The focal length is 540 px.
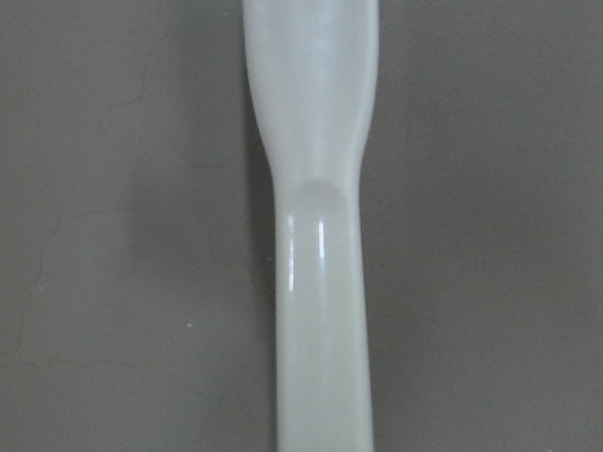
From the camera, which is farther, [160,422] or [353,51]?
[160,422]

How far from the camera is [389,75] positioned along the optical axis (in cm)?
24.4

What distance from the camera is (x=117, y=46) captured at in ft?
0.79

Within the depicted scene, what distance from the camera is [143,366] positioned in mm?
250

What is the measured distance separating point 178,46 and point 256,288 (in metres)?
0.12

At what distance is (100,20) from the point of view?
0.787 ft

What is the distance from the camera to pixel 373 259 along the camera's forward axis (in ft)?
0.81

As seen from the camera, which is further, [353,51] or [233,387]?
[233,387]

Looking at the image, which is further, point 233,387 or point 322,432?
point 233,387

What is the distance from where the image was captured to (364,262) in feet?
0.81

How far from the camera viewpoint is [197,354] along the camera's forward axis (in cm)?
25.0

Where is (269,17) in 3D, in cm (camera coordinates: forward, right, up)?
(15.1, -0.9, 5.9)

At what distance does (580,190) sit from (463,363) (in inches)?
3.73

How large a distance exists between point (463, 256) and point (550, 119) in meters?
0.07

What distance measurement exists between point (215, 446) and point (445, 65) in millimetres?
205

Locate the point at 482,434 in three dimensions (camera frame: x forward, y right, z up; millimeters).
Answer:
(254, 83, -95)

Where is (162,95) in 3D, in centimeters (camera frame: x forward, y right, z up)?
(24.2, -6.4, 6.0)

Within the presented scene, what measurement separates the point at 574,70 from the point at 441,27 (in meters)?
0.06

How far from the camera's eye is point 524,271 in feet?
0.82

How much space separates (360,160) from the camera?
153 mm

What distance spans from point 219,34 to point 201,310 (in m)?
0.13
